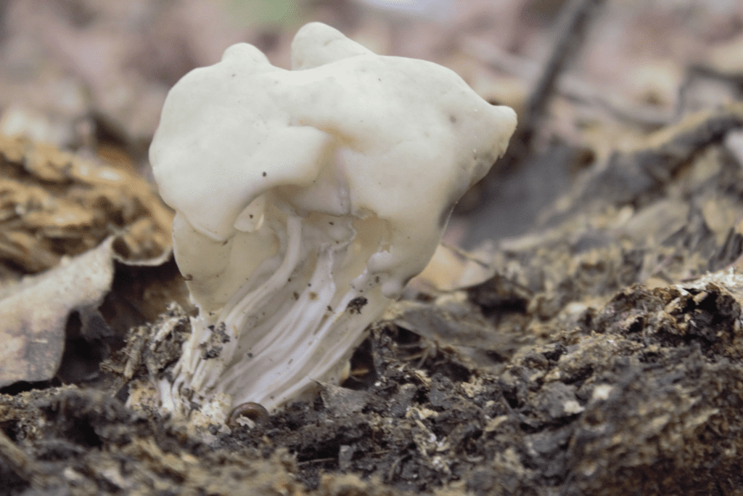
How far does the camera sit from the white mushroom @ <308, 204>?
Its depth is about 9.9cm.

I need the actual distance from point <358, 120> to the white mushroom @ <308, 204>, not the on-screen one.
Approximately 1.4cm.

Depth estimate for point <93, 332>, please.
11.9cm from the camera.

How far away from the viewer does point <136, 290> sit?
Its depth is about 13.0cm.

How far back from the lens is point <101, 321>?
Roughly 12.0cm from the viewpoint.

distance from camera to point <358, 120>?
That's 9.2cm.

